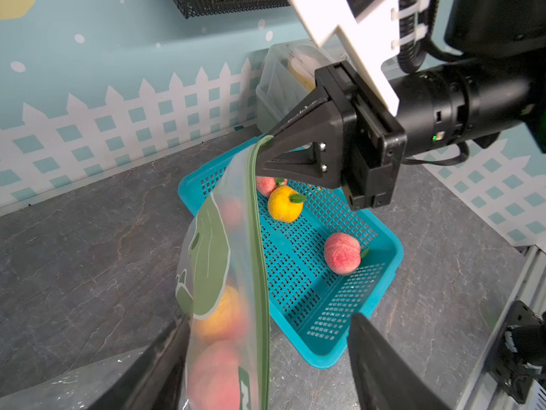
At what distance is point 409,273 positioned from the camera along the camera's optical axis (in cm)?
51.9

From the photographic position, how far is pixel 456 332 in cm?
47.4

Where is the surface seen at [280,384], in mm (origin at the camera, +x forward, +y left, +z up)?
(370, -11, -266)

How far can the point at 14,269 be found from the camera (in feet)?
1.205

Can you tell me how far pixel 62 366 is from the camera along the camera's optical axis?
0.325 metres

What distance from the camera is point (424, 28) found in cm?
13.9

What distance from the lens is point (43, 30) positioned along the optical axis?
30.5cm

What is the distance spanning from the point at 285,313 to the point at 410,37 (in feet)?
1.326

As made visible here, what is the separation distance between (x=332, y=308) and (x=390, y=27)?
0.395 meters

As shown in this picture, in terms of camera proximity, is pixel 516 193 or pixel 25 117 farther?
pixel 516 193

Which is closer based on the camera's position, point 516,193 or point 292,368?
point 292,368

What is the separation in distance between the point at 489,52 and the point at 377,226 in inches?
12.95

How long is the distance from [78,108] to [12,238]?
0.239 metres

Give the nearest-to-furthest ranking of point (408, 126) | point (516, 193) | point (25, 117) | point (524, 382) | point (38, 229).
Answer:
point (408, 126) → point (25, 117) → point (38, 229) → point (524, 382) → point (516, 193)

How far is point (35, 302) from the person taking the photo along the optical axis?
35.3cm

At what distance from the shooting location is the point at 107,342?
34.9 centimetres

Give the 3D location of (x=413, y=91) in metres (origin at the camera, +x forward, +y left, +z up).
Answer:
(0.158, -0.097, 0.073)

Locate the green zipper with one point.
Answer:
(258,249)
